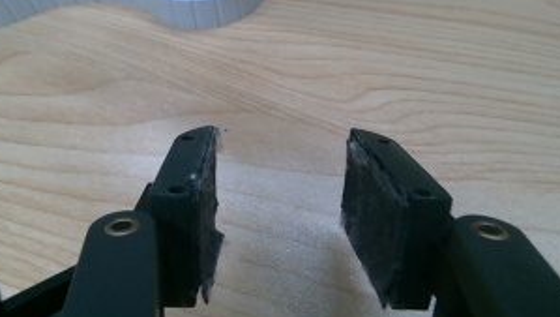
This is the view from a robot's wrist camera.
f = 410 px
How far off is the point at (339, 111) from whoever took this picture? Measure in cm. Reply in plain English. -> In camera coordinates, the point at (339, 111) has a depth of 15 cm.
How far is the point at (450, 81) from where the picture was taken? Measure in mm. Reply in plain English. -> Measured from the camera, the point at (450, 81) is 156 mm away.
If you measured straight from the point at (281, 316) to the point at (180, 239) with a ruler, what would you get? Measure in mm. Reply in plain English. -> The vector from the point at (281, 316) to the point at (180, 239) has a length of 49 mm.
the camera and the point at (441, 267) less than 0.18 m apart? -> Yes.
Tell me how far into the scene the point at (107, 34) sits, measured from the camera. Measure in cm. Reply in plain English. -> From where the picture was taken, the point at (107, 34) is about 18 cm away.
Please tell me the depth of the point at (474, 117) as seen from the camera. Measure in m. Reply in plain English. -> The point at (474, 117) sits 0.15 m from the camera.
